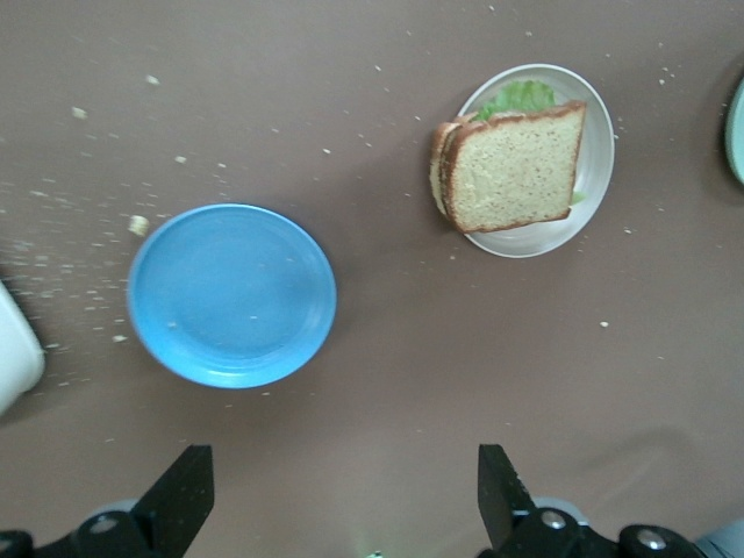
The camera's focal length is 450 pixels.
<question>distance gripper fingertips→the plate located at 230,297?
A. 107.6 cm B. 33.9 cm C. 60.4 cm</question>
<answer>B. 33.9 cm</answer>
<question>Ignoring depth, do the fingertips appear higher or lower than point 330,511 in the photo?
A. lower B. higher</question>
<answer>B. higher</answer>
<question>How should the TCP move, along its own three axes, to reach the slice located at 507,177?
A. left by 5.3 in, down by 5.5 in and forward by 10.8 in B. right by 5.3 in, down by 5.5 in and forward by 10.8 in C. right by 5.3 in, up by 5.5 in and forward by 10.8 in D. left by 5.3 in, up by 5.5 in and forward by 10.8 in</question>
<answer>C. right by 5.3 in, up by 5.5 in and forward by 10.8 in</answer>
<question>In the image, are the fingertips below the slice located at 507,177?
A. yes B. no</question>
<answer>A. yes</answer>
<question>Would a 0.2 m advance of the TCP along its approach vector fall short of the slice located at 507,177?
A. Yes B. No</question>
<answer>A. Yes</answer>
